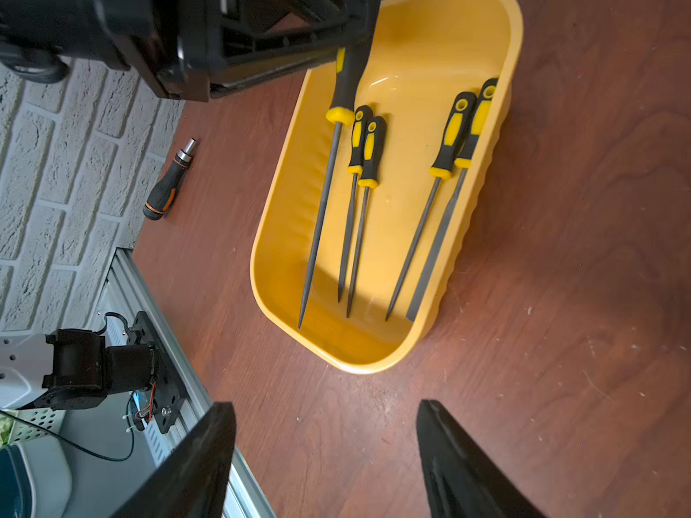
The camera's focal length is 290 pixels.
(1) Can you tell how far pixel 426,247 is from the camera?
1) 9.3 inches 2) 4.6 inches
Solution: 1) 9.3 inches
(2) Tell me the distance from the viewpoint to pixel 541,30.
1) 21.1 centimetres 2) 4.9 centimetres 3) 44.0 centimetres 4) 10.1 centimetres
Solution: 1) 21.1 centimetres
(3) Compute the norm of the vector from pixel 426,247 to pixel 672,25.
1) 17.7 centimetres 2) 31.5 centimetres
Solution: 1) 17.7 centimetres
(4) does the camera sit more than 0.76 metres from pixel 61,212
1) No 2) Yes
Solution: 1) No
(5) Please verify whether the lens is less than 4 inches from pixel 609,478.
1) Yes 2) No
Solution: 2) No
